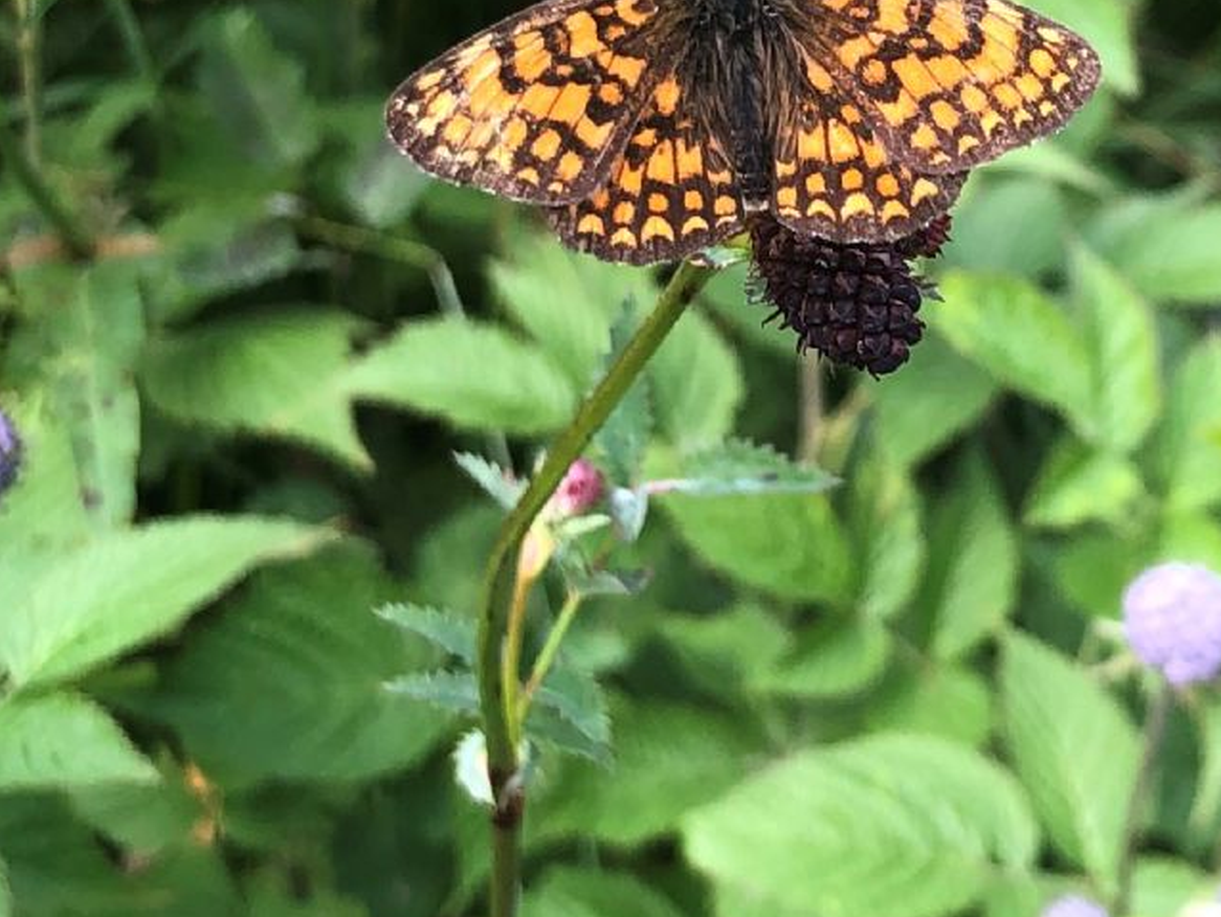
the butterfly camera distance (cm) ... 14.5
the spot at (577, 718) z distance from camera (cm) ... 13.7
the spot at (875, 253) distance from lens (cm) ... 13.7
depth at the spot at (496, 58) (cm) ... 14.7
